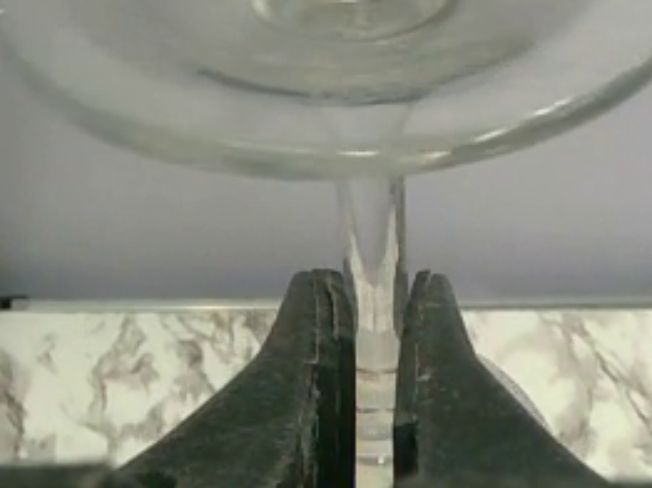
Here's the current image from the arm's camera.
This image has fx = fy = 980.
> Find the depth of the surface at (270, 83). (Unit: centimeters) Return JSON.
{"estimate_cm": 9.0}
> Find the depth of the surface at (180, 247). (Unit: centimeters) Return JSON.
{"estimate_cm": 76.4}
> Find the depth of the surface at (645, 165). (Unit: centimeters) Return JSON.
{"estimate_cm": 78.2}
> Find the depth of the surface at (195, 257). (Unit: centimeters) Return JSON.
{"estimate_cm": 77.3}
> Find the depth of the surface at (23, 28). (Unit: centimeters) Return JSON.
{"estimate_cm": 9.4}
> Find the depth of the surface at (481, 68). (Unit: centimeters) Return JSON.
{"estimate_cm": 8.7}
